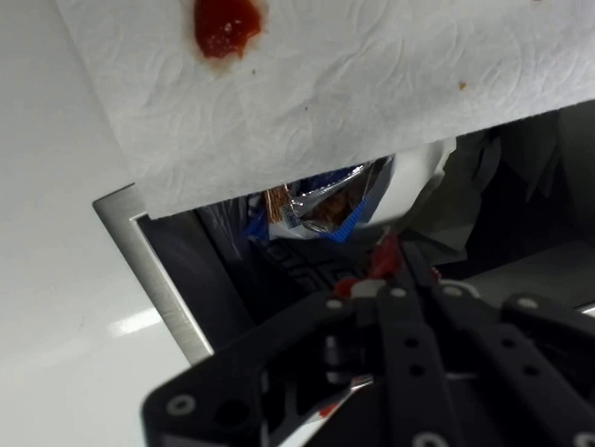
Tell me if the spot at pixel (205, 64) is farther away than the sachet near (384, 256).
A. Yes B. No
A.
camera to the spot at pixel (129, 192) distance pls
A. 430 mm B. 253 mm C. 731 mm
B.
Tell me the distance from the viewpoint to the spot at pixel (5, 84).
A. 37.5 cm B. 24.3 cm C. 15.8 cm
B.
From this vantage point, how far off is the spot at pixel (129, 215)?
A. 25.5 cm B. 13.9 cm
A.
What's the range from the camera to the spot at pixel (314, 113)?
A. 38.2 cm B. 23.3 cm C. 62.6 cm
B.
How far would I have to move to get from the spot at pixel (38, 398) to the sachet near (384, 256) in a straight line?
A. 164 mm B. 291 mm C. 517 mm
B.
